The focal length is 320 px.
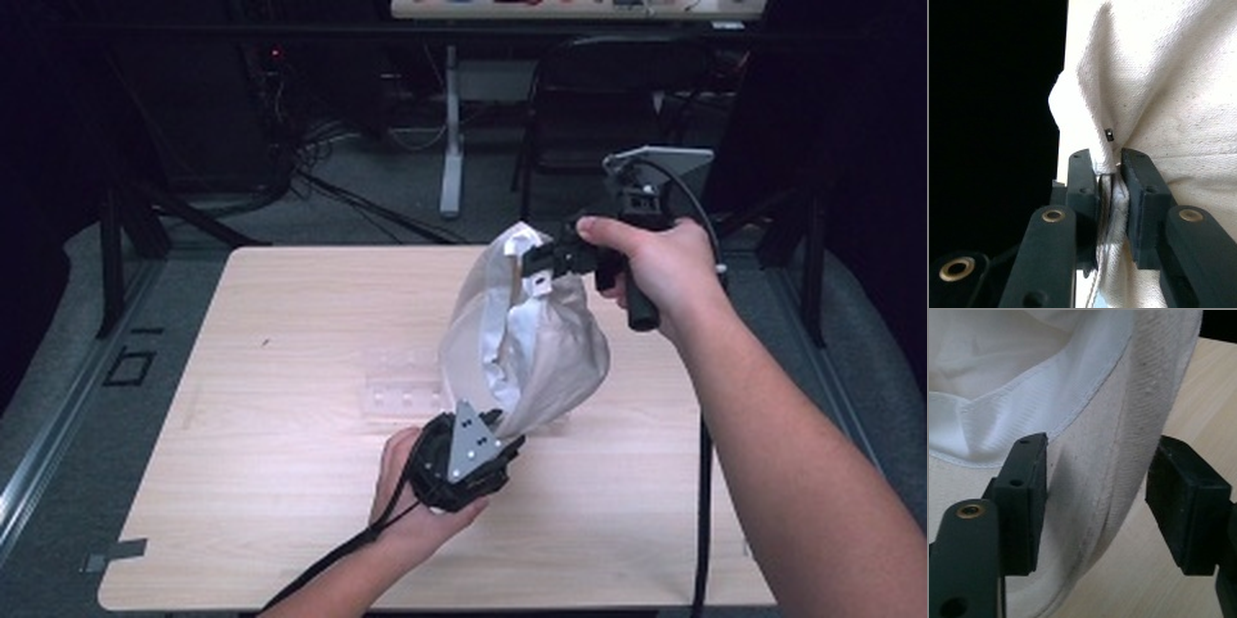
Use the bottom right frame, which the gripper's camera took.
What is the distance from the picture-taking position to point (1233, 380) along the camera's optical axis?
0.34m

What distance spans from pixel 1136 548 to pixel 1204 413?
0.524 ft

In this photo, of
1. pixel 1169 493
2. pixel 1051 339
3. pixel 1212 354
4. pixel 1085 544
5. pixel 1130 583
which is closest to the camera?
pixel 1169 493

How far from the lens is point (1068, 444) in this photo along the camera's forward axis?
0.13 m

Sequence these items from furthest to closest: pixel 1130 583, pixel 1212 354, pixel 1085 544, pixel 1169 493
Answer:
pixel 1212 354 > pixel 1130 583 > pixel 1085 544 > pixel 1169 493

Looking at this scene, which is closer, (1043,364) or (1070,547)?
(1070,547)

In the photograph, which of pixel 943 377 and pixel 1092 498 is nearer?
pixel 1092 498

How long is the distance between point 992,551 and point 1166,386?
0.05 meters

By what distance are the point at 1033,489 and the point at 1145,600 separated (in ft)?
0.52

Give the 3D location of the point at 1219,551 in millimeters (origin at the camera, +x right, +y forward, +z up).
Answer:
(34, 82, -22)

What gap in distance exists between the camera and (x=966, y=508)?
0.08 m

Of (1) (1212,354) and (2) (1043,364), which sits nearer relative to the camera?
(2) (1043,364)

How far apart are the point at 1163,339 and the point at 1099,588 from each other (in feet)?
0.61

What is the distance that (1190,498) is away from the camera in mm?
78

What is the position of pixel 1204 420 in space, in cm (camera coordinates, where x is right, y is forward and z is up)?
(11.6, 30.9, 4.1)

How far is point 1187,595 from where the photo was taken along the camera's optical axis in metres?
0.21

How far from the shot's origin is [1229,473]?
0.866 ft

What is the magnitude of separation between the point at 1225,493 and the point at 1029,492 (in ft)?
0.16

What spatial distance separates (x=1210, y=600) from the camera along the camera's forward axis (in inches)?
7.95

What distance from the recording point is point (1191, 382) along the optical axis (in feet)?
1.16

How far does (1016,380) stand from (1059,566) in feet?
0.34

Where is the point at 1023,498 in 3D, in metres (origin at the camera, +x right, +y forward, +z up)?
(-0.015, 0.080, -0.008)

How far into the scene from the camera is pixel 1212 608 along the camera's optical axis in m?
0.20
